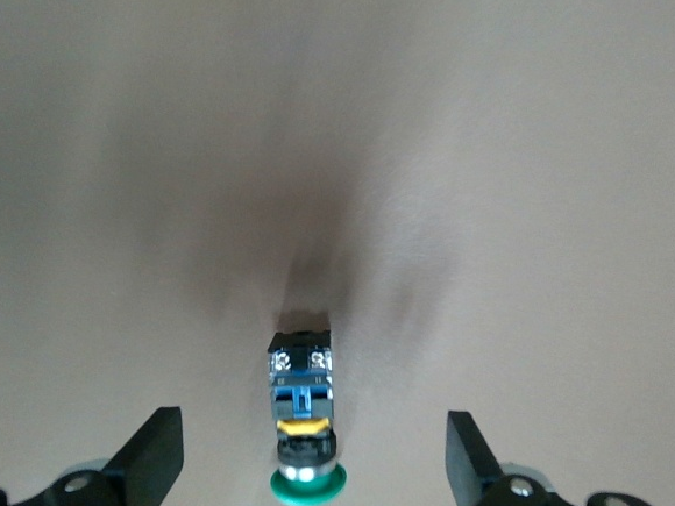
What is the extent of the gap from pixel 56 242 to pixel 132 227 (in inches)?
1.52

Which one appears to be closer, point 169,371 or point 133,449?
point 133,449

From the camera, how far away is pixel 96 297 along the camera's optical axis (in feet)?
0.751

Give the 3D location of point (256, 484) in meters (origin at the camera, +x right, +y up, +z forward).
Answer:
(-0.043, -0.125, 0.240)

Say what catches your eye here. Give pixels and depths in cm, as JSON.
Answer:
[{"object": "button", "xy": [303, 418], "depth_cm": 19.6}]

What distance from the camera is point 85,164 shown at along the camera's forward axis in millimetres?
222

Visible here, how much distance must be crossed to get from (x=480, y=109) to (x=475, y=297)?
94 millimetres

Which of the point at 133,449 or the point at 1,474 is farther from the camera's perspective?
the point at 1,474

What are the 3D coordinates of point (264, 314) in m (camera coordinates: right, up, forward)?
(-0.037, -0.032, 0.231)

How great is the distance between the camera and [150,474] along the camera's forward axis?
12.6 cm

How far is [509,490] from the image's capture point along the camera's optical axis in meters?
0.102

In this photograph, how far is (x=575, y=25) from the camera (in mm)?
217

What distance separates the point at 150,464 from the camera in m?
0.126

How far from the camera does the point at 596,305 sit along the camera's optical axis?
232 millimetres

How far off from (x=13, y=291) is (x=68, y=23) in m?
0.133

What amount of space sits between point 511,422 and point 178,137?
0.743 feet

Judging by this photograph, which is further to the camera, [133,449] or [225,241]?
[225,241]

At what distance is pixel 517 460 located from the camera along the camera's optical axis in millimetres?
240
